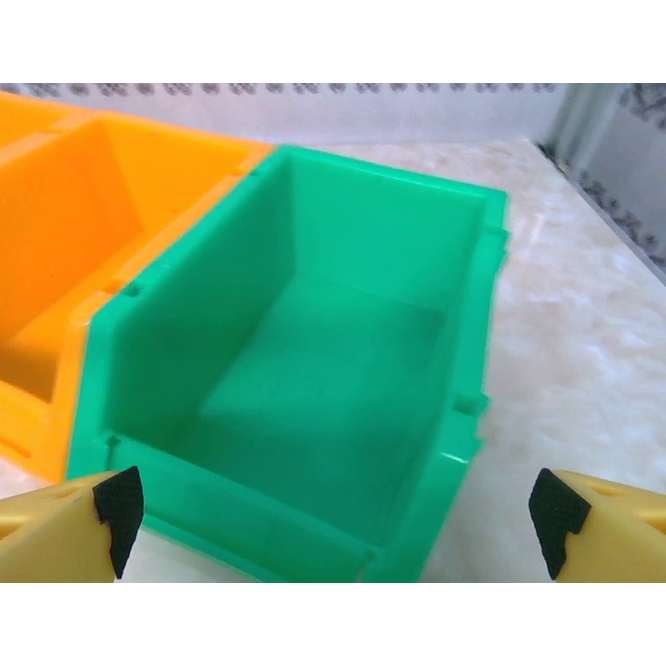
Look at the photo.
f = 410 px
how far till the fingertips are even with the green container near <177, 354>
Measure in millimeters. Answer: 80 mm
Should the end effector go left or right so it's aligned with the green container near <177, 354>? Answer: left
